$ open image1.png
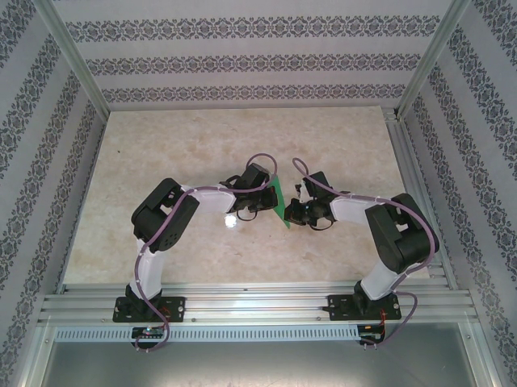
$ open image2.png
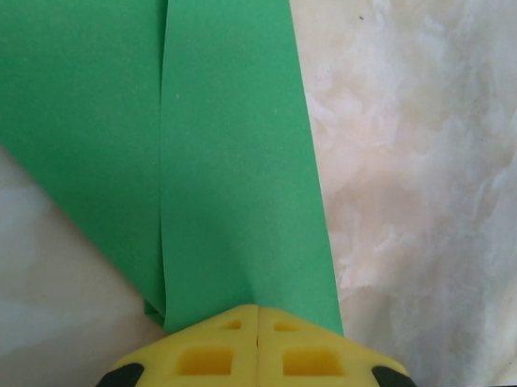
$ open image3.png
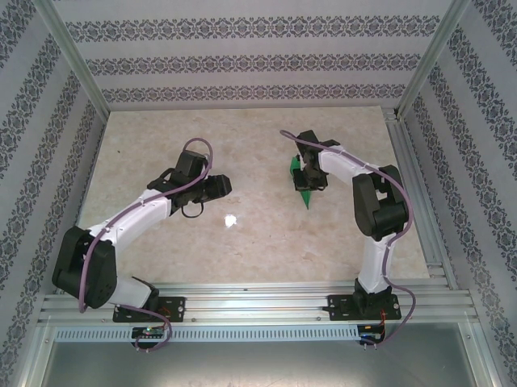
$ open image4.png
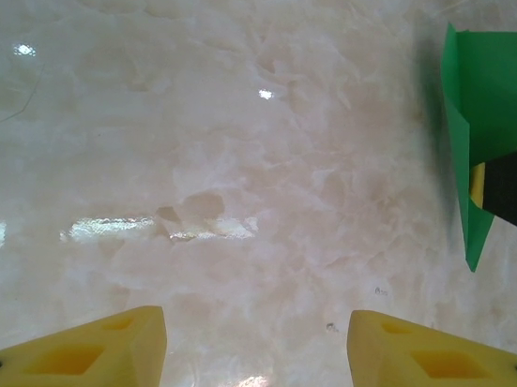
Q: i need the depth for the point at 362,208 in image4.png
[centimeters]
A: 27.9
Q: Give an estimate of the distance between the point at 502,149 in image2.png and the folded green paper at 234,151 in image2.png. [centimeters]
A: 15.3
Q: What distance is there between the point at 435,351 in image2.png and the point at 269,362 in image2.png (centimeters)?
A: 11.9
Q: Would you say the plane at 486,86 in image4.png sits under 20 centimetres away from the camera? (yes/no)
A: no
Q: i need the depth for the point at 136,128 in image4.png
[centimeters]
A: 19.6
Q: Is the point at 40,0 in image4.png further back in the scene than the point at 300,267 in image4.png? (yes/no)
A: no
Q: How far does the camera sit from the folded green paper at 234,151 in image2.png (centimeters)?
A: 8.7
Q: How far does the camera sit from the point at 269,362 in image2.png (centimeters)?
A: 6.5
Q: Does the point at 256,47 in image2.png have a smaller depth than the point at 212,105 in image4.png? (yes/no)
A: yes
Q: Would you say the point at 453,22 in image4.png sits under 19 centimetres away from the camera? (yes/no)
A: no
